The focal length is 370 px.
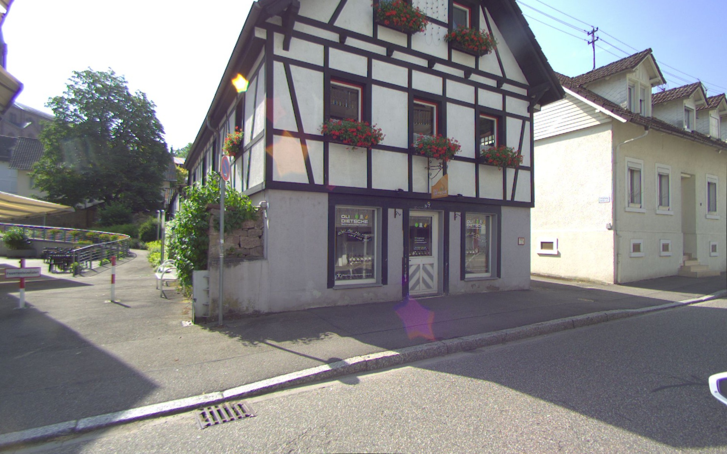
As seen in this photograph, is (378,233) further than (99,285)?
No

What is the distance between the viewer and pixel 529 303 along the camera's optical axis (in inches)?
329

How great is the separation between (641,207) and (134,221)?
3326 centimetres

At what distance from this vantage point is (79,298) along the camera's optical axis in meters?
8.72

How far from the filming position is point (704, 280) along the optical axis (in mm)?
12670

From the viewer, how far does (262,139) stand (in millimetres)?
7133

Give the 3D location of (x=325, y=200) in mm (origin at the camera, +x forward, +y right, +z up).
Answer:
(7770, -844, 580)

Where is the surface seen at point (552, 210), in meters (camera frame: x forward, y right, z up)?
(14.23, 7.10, 0.70)

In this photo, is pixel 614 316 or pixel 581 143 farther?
pixel 581 143

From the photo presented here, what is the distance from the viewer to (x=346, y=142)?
783cm

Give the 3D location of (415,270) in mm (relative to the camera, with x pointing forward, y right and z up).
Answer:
(9120, 1202, -950)

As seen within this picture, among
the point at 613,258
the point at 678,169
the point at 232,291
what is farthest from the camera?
the point at 678,169

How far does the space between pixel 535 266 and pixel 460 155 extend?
757 cm

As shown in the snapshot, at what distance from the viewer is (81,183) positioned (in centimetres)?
3478

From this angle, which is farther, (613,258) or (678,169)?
(678,169)

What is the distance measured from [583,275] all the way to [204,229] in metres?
12.4

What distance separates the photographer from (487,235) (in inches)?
404

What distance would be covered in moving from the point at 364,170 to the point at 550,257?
9.63 meters

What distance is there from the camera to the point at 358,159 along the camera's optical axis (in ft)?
26.6

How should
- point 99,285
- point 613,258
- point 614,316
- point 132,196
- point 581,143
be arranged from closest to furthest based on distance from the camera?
point 614,316, point 99,285, point 613,258, point 581,143, point 132,196

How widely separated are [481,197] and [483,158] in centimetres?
98

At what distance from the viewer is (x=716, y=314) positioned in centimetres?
780

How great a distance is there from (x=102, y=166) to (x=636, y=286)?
41.4 meters
